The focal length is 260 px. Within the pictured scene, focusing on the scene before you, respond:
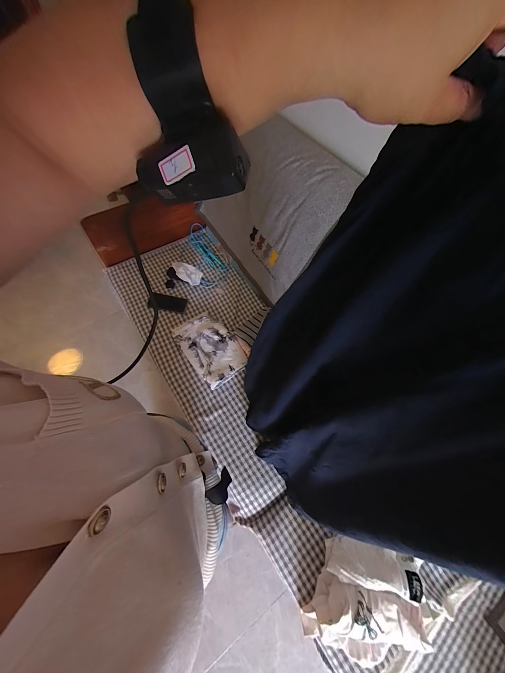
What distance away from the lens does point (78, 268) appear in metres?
1.814

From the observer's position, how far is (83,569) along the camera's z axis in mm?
160

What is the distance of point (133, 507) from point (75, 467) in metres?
0.057

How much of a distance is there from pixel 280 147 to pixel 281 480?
3.562 feet

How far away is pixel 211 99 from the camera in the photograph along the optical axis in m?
0.152

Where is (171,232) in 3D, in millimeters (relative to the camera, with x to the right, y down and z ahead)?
(-407, -521, 1287)

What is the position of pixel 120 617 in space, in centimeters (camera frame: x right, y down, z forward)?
(-8.2, 17.5, 16.0)

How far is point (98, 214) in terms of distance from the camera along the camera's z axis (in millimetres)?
1088

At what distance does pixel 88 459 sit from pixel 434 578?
112.7 centimetres

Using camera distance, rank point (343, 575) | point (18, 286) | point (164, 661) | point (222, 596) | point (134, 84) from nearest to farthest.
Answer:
point (134, 84)
point (164, 661)
point (343, 575)
point (222, 596)
point (18, 286)

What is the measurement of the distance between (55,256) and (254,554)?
205.0 centimetres

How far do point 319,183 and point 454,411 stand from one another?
2.466 ft

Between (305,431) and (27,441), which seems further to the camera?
(305,431)

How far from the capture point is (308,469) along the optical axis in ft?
1.920

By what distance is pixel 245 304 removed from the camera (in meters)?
1.165

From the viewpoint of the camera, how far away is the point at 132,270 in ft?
3.989

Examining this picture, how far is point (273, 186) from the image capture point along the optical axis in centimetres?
87.7

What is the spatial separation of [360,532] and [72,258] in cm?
212.0

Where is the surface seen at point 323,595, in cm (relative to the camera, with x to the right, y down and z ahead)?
(19.6, 71.2, 70.6)

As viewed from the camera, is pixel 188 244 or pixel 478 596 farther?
pixel 188 244

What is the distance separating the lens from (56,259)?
1.714m

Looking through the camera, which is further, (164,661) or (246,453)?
(246,453)

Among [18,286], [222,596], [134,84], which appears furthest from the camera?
[18,286]
